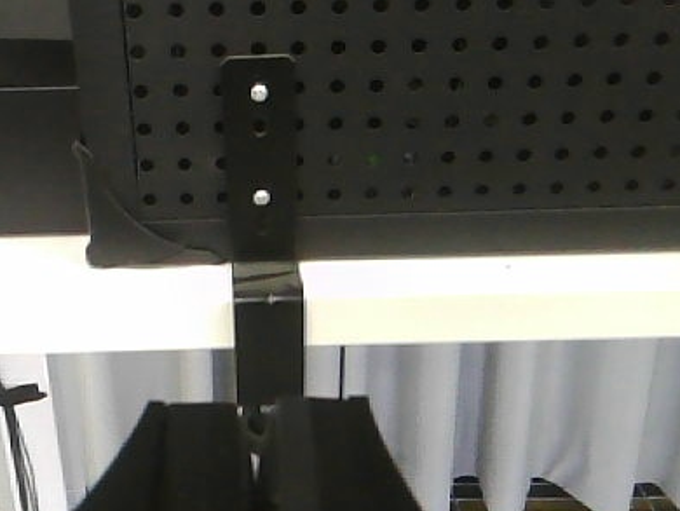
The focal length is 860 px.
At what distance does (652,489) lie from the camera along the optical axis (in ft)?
4.86

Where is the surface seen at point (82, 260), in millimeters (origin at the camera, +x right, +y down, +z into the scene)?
(-118, 3, 385)

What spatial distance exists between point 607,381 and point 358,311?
3.402 feet

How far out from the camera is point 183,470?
9.6 cm

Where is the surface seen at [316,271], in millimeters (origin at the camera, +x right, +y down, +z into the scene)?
(-11, 7, 383)

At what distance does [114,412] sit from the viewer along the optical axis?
4.197ft

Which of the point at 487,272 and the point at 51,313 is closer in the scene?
the point at 51,313

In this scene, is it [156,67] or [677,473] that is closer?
[156,67]

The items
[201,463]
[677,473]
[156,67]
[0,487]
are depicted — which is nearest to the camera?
[201,463]

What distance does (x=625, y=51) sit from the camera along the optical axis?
1.171 ft

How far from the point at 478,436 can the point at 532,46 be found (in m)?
1.10

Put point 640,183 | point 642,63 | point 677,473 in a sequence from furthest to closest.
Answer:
1. point 677,473
2. point 640,183
3. point 642,63

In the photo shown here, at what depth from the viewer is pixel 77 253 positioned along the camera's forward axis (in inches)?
15.41

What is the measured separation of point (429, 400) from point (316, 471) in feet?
4.00

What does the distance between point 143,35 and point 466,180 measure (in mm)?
148

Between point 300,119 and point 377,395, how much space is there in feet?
3.19

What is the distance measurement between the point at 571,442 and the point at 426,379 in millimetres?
285

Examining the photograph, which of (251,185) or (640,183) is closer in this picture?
(251,185)

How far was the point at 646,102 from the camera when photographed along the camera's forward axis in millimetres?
368

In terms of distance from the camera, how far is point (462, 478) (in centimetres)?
143.5

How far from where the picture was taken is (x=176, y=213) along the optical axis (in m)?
0.37

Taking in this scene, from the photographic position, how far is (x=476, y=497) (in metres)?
1.43

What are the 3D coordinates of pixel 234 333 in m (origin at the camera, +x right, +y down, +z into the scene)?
(-0.045, 0.033, 0.361)
